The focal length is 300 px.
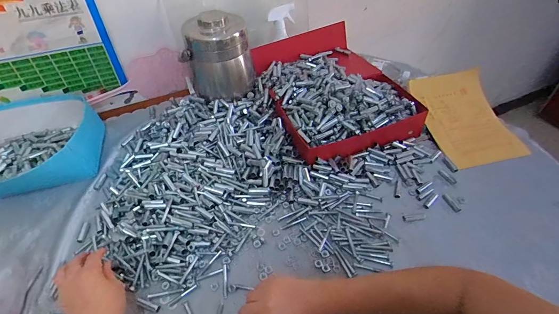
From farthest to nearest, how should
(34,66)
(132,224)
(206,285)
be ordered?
(34,66) → (132,224) → (206,285)

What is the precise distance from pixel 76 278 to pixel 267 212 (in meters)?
0.315

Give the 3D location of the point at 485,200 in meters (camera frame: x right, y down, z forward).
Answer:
(0.403, 0.085, 0.596)

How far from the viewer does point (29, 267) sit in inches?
21.11

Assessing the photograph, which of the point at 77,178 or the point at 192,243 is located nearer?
the point at 192,243

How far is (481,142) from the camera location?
697mm

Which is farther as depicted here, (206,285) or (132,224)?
(132,224)

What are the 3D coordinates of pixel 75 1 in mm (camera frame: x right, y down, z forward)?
(-445, -339, 662)

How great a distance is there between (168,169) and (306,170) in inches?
11.16

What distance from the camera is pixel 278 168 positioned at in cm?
63.6

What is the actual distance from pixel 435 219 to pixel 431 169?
0.127m

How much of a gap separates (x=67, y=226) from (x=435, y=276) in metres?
0.646

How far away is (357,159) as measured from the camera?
65.6 centimetres

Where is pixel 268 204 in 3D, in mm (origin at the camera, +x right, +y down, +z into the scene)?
(-22, 94, 598)

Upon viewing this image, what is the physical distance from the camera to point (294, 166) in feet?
2.122

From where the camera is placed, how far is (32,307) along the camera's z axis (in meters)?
0.485

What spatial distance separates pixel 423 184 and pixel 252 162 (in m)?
0.357

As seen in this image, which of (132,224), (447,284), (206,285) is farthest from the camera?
(132,224)

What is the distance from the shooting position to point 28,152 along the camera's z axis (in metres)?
0.679

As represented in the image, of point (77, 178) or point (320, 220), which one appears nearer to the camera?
point (320, 220)

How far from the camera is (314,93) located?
0.698 metres

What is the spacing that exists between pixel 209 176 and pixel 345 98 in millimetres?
323

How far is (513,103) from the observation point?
63.81 inches
